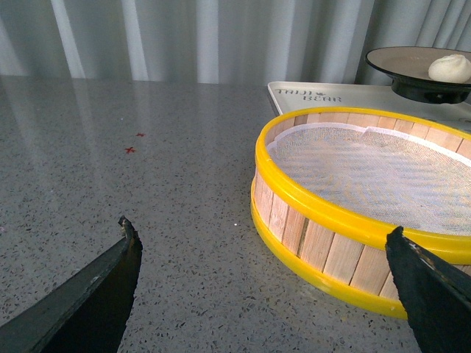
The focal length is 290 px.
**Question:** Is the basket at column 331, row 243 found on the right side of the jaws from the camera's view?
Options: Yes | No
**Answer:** Yes

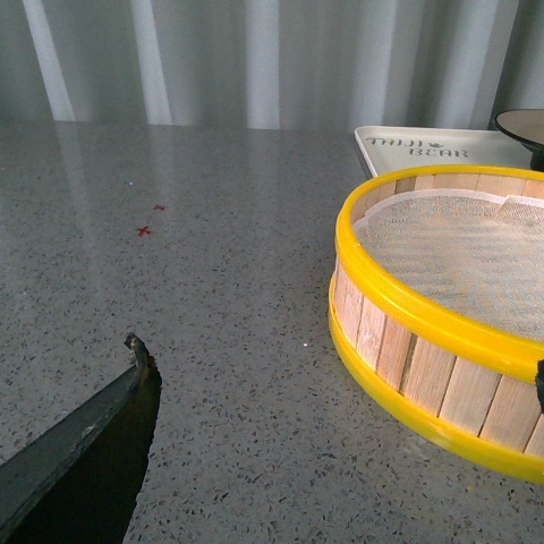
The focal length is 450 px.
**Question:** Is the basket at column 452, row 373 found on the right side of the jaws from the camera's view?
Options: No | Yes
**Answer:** Yes

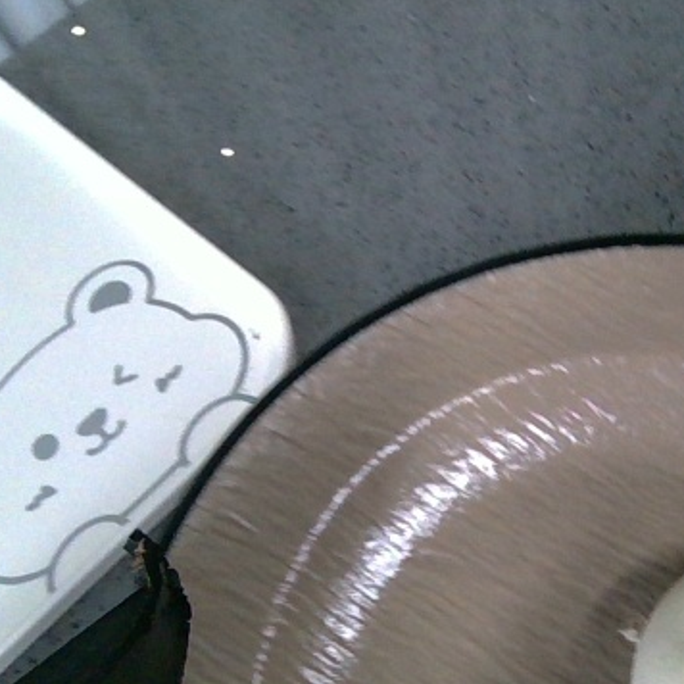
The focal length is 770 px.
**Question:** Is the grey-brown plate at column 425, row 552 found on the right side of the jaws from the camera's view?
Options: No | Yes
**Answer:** No

